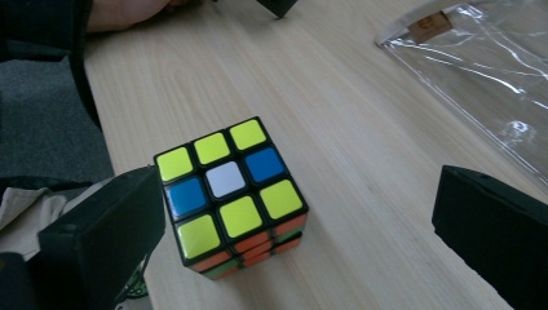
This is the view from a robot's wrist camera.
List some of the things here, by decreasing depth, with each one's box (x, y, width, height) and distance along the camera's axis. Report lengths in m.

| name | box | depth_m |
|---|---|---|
| beige fabric | [0, 180, 110, 80] | 0.241 |
| clear plastic bag | [376, 0, 172, 192] | 0.234 |
| rubik's cube | [155, 118, 154, 161] | 0.122 |
| black plastic part | [432, 167, 116, 142] | 0.075 |

